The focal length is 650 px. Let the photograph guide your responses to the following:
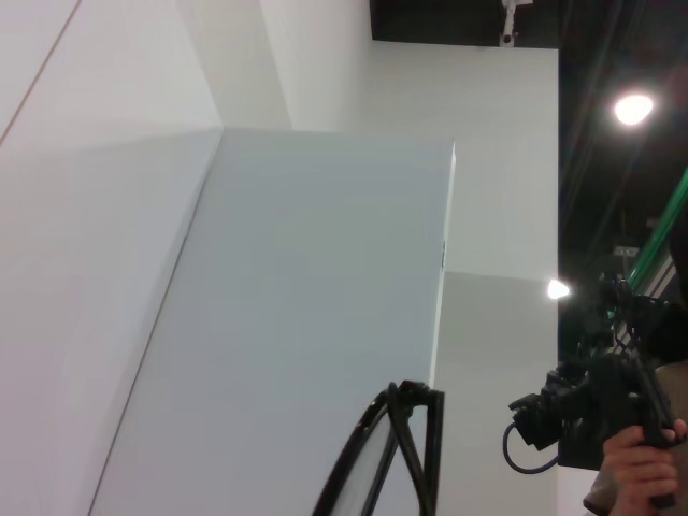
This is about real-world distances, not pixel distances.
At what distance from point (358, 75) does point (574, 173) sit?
2.234m

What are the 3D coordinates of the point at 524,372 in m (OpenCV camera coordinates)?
(0.496, 0.296, 1.745)

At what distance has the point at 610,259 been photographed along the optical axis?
4.322 m

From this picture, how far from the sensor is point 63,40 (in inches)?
25.31

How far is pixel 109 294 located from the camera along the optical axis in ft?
2.473

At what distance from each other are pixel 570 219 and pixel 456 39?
214.8cm

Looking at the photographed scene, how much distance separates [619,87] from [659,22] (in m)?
0.407

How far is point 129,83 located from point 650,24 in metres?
3.186

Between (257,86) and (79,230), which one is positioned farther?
(257,86)

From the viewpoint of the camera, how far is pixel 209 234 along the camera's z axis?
0.933 m

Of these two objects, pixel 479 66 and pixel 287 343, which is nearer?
pixel 287 343

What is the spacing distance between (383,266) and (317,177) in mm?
185

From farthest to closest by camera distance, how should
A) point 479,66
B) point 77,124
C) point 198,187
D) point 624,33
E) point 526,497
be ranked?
point 624,33
point 479,66
point 526,497
point 198,187
point 77,124

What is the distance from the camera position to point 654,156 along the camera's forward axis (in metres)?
3.684

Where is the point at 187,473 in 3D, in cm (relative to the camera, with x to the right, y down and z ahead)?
(-17.0, 24.3, 75.3)

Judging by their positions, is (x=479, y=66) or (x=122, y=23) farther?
(x=479, y=66)

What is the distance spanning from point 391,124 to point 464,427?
108.4 centimetres

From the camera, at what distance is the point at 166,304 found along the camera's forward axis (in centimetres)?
87.3

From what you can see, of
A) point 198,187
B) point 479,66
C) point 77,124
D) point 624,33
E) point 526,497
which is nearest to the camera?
point 77,124

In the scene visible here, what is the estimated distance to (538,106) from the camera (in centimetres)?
228.6

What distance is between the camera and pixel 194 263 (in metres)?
0.907

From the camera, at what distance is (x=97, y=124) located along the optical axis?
0.709 metres

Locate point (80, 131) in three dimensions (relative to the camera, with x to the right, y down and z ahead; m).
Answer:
(-0.264, -0.133, 0.680)
